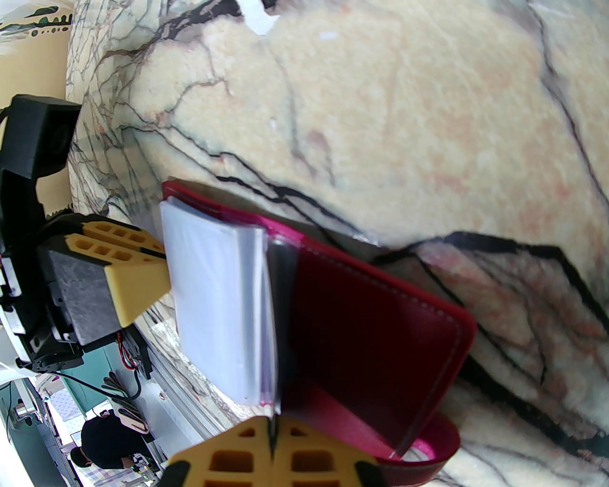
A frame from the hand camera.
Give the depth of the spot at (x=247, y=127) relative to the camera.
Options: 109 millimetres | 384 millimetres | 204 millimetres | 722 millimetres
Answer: 109 millimetres
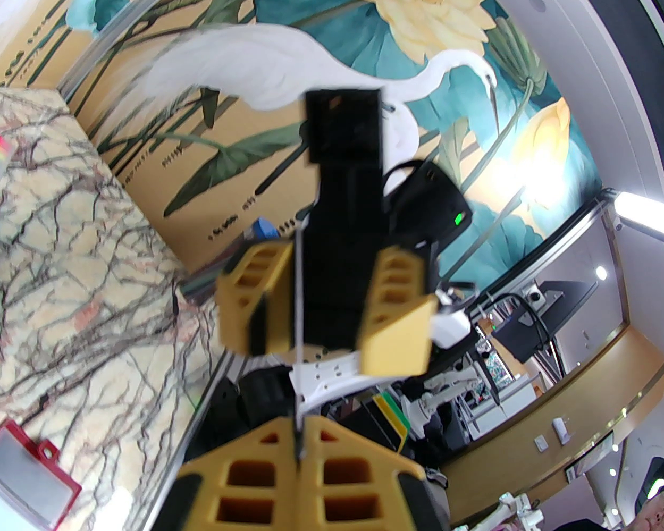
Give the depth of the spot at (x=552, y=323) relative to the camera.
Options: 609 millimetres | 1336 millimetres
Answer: 609 millimetres
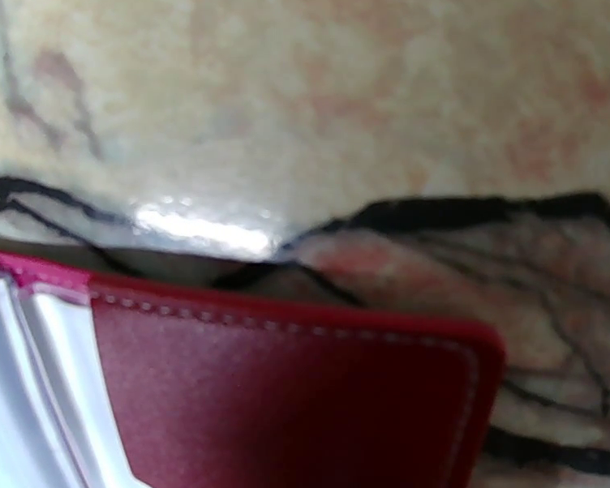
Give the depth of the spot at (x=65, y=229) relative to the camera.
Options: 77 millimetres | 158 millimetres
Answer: 77 millimetres
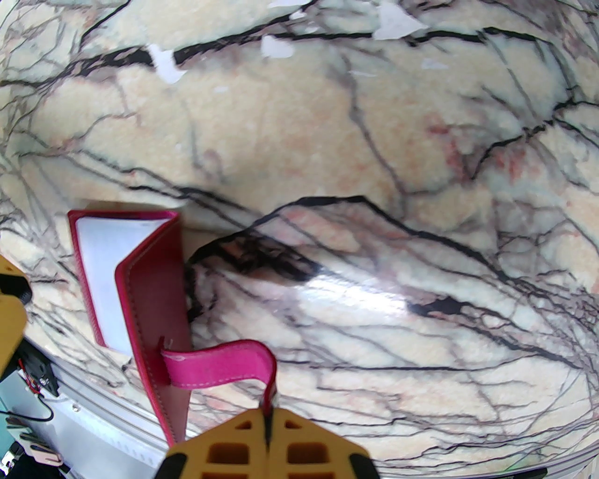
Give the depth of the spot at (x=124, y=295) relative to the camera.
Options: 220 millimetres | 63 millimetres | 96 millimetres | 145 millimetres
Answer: 96 millimetres
